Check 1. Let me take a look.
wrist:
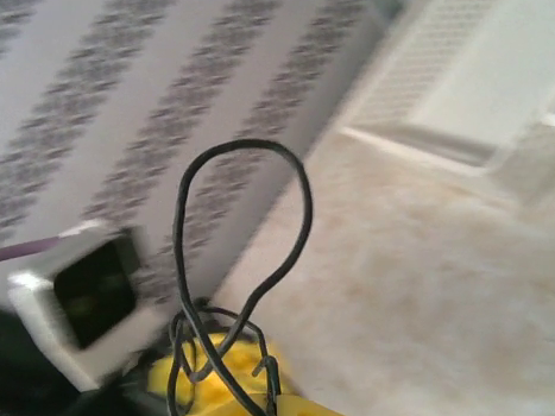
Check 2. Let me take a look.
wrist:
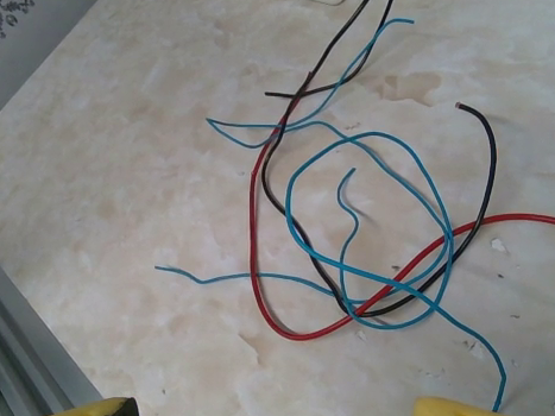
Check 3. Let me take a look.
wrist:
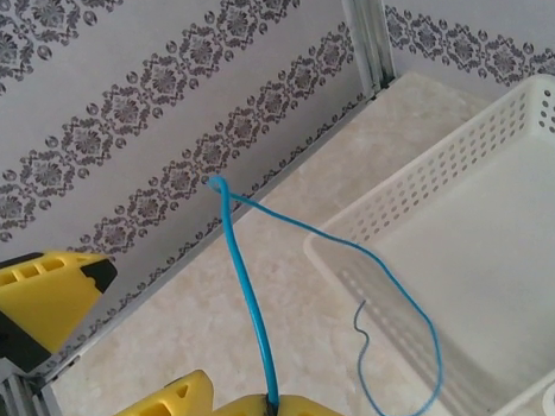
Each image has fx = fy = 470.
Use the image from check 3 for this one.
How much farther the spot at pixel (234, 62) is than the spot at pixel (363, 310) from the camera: twenty centimetres.
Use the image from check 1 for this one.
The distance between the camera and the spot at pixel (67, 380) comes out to twenty-five centimetres.
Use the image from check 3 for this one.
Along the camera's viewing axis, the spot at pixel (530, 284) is forty-eight centimetres out.
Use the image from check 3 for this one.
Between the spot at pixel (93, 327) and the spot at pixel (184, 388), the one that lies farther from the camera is the spot at pixel (93, 327).
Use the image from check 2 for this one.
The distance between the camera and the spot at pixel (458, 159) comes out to twenty-seven centimetres.
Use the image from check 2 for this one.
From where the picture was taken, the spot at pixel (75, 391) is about thirty centimetres away.
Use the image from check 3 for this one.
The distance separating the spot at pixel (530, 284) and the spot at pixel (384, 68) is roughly forty-three centimetres.
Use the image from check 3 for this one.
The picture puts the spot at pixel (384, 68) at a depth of seventy-seven centimetres.
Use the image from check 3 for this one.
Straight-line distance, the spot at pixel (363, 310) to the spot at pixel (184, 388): twenty-eight centimetres.
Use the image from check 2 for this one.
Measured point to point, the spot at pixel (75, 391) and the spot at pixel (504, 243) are twenty-eight centimetres apart.
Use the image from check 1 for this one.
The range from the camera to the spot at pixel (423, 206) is fifty-five centimetres.
